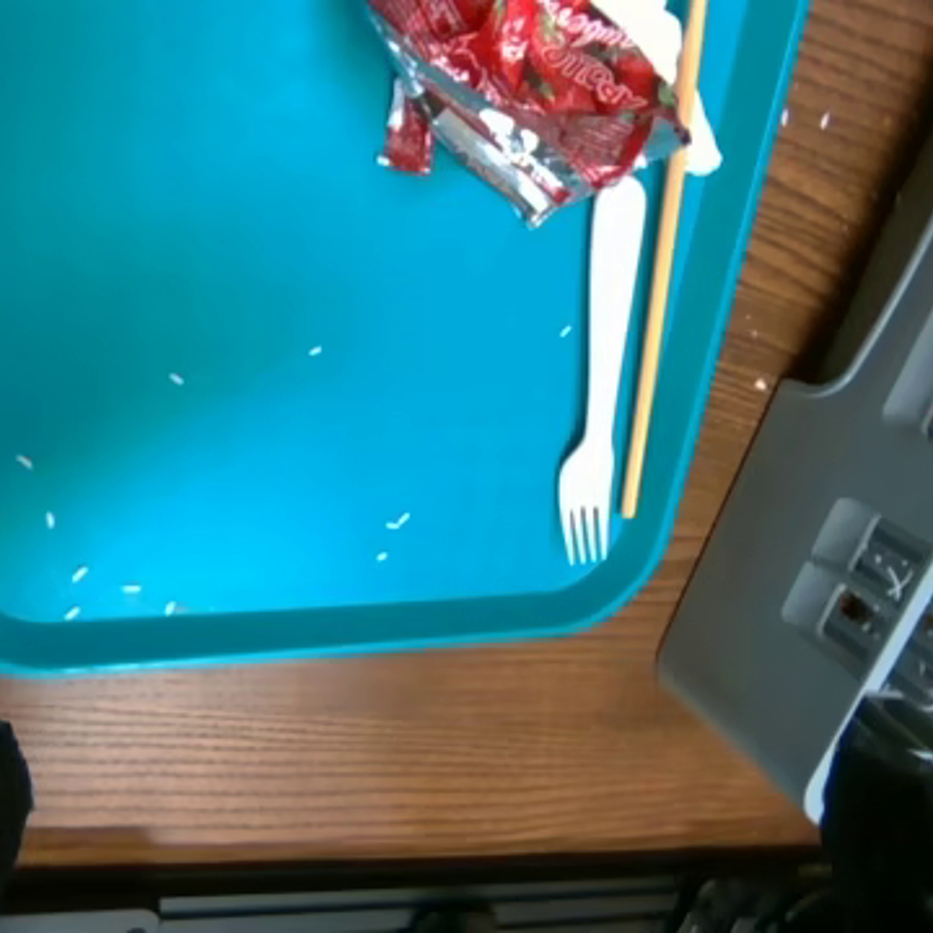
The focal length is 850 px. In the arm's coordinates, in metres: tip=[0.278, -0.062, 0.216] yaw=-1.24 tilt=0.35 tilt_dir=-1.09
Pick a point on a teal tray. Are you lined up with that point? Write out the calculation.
Teal tray: at (110, 146)
Going straight down, the gripper lands at: (207, 325)
Error right in the picture ~ -0.024 m
Error up in the picture ~ 0.058 m
Picture right, in the arm's axes = (cos(yaw), sin(yaw)) = (cos(-1.24), sin(-1.24)) = (0.325, -0.946)
Picture up, in the arm's axes = (-sin(yaw), cos(yaw)) = (0.946, 0.325)
Move = error right * picture right + error up * picture up = -0.024 * (0.325, -0.946) + 0.058 * (0.946, 0.325) = (0.047, 0.042) m
New position = tip + move = (0.278, -0.062) + (0.047, 0.042) = (0.325, -0.020) m
Distance to move = sqrt(0.047**2 + 0.042**2) = 0.063 m
Lined up (within 0.02 m)? 0.063 >= 0.02, so no
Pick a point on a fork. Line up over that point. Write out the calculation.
Fork: at (589, 483)
Going straight down, the gripper lands at: (207, 325)
Error right in the picture ~ 0.153 m
Error up in the picture ~ -0.078 m
Picture right, in the arm's axes = (cos(yaw), sin(yaw)) = (cos(-1.24), sin(-1.24)) = (0.325, -0.946)
Picture up, in the arm's axes = (-sin(yaw), cos(yaw)) = (0.946, 0.325)
Move = error right * picture right + error up * picture up = 0.153 * (0.325, -0.946) + (-0.078) * (0.946, 0.325) = (-0.024, -0.170) m
New position = tip + move = (0.278, -0.062) + (-0.024, -0.170) = (0.254, -0.232) m
Distance to move = sqrt((-0.024)**2 + (-0.170)**2) = 0.172 m
Already lined up (within 0.02 m)? 0.172 >= 0.02, so no
